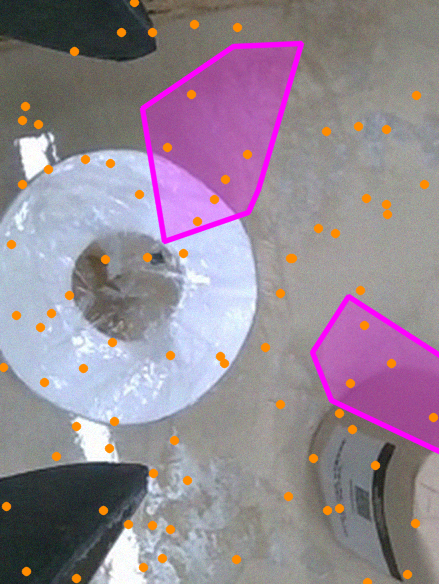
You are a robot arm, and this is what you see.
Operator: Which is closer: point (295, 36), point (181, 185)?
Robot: point (181, 185)
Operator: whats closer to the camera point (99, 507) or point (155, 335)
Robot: point (99, 507)
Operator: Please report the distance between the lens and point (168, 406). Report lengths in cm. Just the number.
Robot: 28.2
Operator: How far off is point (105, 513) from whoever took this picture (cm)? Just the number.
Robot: 11.9
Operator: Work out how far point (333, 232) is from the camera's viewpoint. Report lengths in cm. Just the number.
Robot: 42.1
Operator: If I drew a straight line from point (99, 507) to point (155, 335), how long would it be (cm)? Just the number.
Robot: 16.2
